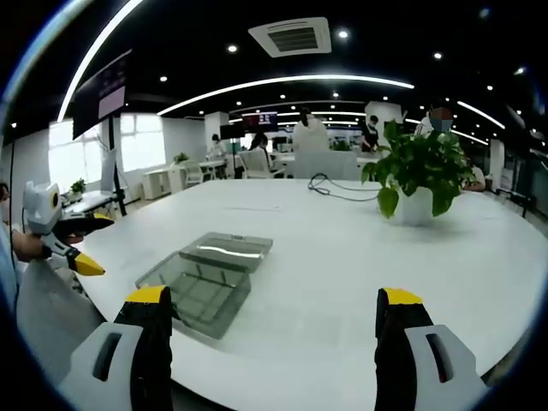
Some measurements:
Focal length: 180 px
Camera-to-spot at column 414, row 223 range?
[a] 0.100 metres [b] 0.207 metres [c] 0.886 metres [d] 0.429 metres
[d] 0.429 metres
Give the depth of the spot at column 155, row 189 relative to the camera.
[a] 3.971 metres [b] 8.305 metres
[a] 3.971 metres
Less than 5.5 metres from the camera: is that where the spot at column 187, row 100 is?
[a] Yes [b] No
[a] Yes
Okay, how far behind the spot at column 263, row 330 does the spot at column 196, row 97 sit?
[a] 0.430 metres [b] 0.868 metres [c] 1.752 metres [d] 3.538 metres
[d] 3.538 metres
